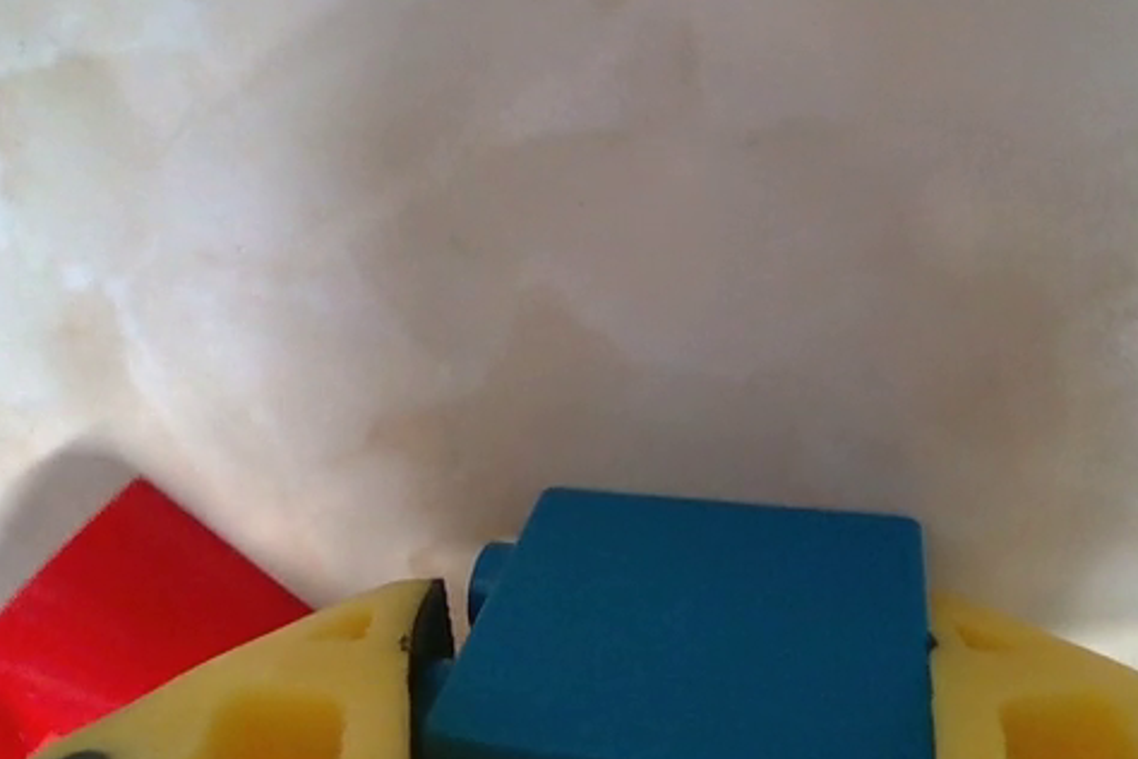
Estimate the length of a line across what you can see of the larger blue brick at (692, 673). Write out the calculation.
Real size ≈ 3.7 cm
Edge pixels: (450, 673), (927, 673)
Apparent size = 927 - 450 = 477 px
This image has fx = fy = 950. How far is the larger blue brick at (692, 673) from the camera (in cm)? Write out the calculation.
Distance = focal length * real size / apparent size = 950 * 3.7 / 477 = 7.4 cm
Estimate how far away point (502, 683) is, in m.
0.073
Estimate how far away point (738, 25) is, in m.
0.075
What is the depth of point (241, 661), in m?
0.074
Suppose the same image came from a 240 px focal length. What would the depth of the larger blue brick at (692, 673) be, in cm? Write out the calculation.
Distance = focal length * real size / apparent size = 240 * 3.7 / 477 = 1.9 cm
